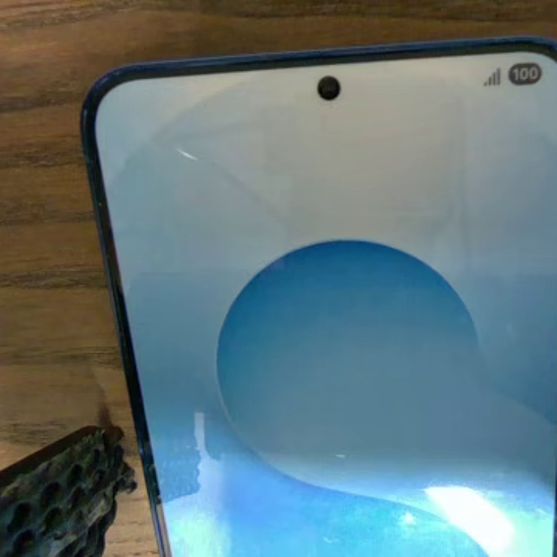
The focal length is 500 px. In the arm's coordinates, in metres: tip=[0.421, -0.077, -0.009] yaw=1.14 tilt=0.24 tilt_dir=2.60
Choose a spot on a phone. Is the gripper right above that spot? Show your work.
Phone: at (336, 187)
Where the gripper would land: (340, 456)
Error right in the image ≈ -0.001 m
Error up in the image ≈ 0.051 m
Image right, in the arm's axes = (cos(yaw), sin(yaw)) = (cos(1.14), sin(1.14)) = (0.418, 0.909)
Image up, in the arm's axes = (-sin(yaw), cos(yaw)) = (-0.909, 0.418)
Move = error right × image right + error up × image up = -0.001 × (0.418, 0.909) + 0.051 × (-0.909, 0.418) = (-0.047, 0.020) m
New position = tip + move = (0.421, -0.077) + (-0.047, 0.020) = (0.374, -0.057) m
Length of the move = √((-0.047)² + 0.020²) = 0.051 m
Lined up (within 0.02 m)? 0.051 ≥ 0.02, so no
